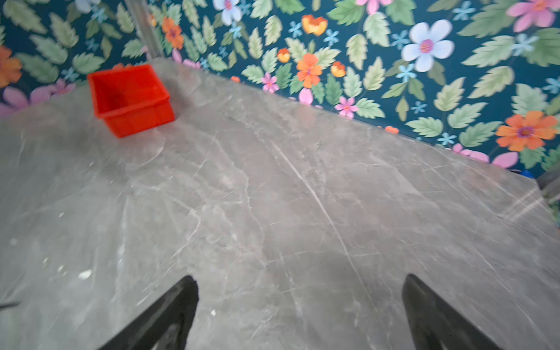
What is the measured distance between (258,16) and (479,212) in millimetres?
636

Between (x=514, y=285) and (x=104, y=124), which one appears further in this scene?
(x=104, y=124)

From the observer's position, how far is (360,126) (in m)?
0.537

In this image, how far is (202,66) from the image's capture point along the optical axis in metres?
0.715

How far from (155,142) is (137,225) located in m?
0.199

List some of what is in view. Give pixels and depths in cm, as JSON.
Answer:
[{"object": "bin", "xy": [129, 97], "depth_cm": 55.7}]

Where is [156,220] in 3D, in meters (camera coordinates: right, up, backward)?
(-0.192, -0.067, -0.334)

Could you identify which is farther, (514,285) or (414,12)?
(414,12)

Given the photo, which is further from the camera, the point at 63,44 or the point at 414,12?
the point at 63,44

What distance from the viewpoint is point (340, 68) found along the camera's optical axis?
51.1 centimetres

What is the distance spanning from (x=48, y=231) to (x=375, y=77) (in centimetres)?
66.2

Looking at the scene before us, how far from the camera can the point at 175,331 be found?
0.089 meters

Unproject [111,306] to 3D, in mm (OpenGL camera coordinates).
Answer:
(-200, -145, -257)

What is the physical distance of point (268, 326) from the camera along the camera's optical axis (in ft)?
0.815

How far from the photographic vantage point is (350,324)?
25.2 cm

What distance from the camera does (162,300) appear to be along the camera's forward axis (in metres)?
0.083

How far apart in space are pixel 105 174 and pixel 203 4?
0.495m

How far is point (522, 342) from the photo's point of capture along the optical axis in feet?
0.791
